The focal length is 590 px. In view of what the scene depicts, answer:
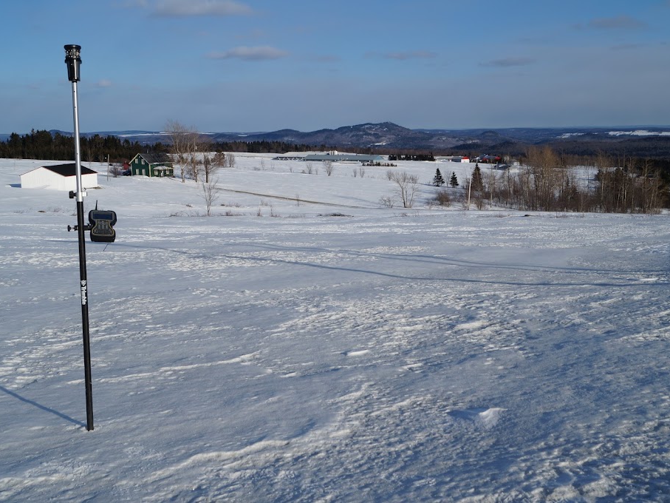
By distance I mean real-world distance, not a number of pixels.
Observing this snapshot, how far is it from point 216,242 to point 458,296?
1467 cm

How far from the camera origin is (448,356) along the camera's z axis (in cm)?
918

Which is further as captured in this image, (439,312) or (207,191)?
(207,191)

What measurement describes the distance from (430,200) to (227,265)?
55.5m

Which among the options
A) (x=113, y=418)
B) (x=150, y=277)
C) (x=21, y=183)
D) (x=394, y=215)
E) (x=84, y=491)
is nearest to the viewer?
(x=84, y=491)

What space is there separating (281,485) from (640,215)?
45862mm

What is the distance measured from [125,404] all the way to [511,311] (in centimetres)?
772

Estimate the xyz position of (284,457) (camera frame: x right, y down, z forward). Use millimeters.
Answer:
(-506, 2077, 5935)

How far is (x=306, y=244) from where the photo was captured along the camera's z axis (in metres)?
25.2

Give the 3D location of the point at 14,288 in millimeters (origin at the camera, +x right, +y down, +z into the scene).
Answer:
(-8636, 986, 15922)

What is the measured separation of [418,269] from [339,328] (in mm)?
7240

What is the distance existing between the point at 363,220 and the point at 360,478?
3493cm

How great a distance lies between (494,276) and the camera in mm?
16219

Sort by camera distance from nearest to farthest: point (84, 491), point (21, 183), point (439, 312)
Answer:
point (84, 491) → point (439, 312) → point (21, 183)

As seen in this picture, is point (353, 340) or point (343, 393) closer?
point (343, 393)

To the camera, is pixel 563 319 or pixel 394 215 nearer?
pixel 563 319

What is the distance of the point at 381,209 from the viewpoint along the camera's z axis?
54051mm

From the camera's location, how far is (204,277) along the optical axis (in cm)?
1720

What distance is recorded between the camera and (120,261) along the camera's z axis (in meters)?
20.5

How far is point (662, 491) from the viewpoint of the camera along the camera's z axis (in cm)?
504

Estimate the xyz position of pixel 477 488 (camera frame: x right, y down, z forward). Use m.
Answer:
(1.26, 2.10, 5.19)

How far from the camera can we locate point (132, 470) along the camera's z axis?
572 centimetres

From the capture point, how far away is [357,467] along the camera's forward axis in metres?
5.71
